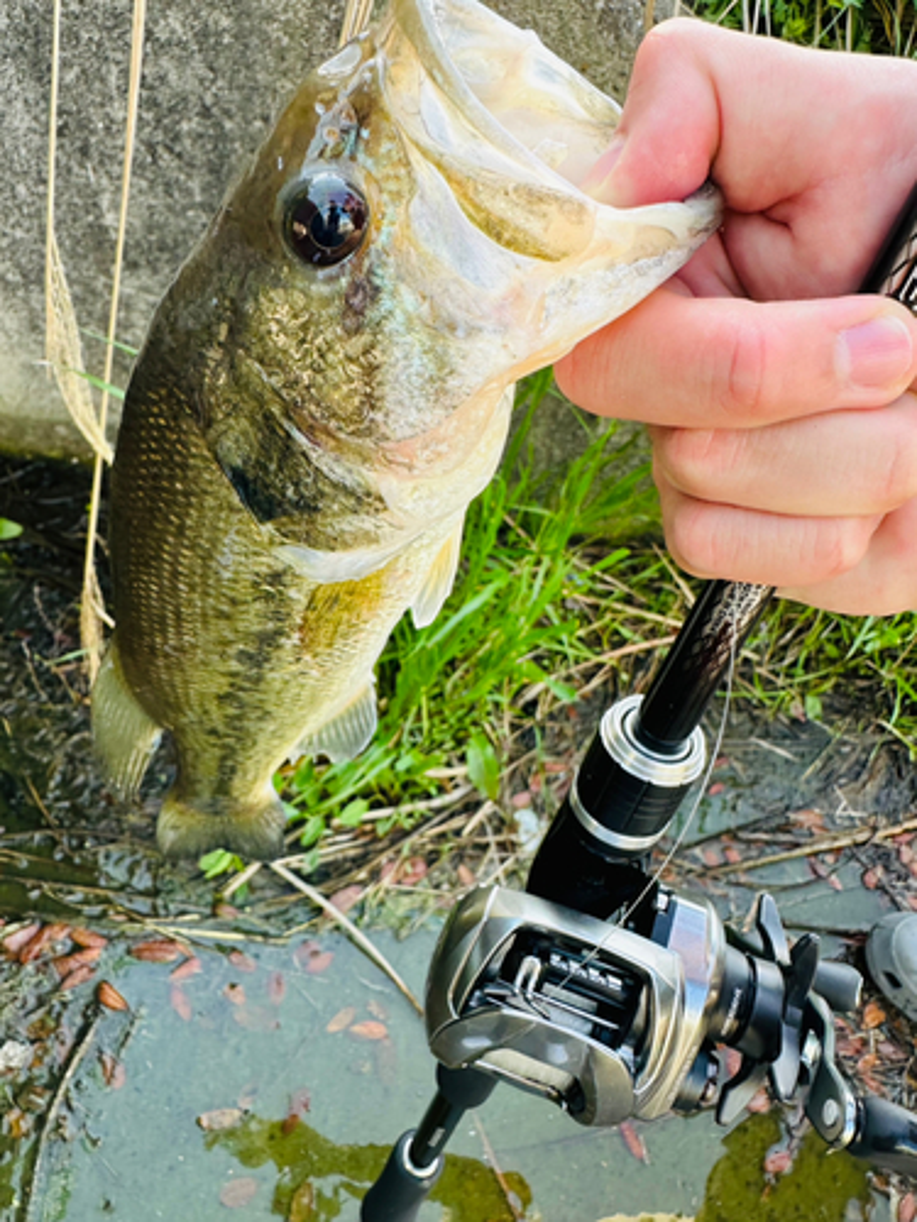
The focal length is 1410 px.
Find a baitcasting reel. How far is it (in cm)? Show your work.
Location: (637, 1010)
Edges: (431, 981), (915, 1147)
Size in the image = √((915 - 431)² + (1147 - 981)²) = 512 px
Physical size ≈ 10.8 cm
Distance from the camera = focal length × physical size / size in the image = 1410 × 10.8 / 512 = 29.7 cm
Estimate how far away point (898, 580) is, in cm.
30.0
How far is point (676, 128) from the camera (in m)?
0.247
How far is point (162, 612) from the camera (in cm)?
34.5
